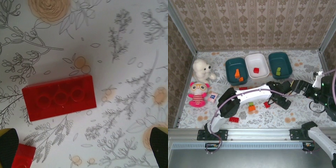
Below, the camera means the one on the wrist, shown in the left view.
the loose red brick near (59, 97) camera range ... 5 inches
